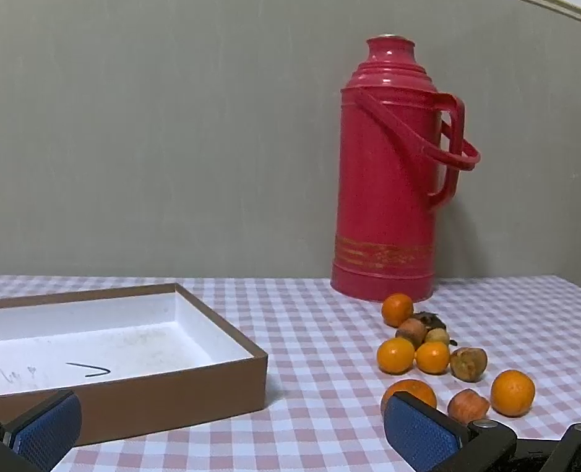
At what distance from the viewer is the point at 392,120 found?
1.825ft

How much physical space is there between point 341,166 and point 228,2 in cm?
32.2

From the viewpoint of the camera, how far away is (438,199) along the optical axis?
1.962 feet

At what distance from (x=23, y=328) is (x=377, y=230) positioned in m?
0.450

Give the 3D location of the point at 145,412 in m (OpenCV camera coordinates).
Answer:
(-0.096, 0.118, 0.284)

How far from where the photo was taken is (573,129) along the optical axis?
0.788m

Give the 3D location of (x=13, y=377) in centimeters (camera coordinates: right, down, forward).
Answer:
(-23.7, 11.9, 33.4)

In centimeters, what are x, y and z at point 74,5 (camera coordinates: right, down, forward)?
(-33.9, -39.1, 63.6)

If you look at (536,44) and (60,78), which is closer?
(60,78)

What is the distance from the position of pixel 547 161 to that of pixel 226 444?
31.25 inches

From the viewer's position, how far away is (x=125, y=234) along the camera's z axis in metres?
0.707

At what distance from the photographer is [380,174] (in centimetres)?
59.9

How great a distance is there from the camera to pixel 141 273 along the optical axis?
72.0 cm

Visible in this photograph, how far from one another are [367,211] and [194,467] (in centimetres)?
43.0

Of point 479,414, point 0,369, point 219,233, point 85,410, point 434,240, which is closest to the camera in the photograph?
point 85,410

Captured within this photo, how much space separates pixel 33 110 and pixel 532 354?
2.590 ft

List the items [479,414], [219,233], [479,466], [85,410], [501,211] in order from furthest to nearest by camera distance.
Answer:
[501,211] → [219,233] → [479,414] → [85,410] → [479,466]

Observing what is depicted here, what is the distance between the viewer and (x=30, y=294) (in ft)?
1.861

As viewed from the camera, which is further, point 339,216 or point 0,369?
point 339,216

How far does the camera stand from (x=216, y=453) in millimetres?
276

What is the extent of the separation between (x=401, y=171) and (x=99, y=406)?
1.523 ft

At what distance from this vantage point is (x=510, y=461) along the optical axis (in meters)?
0.084
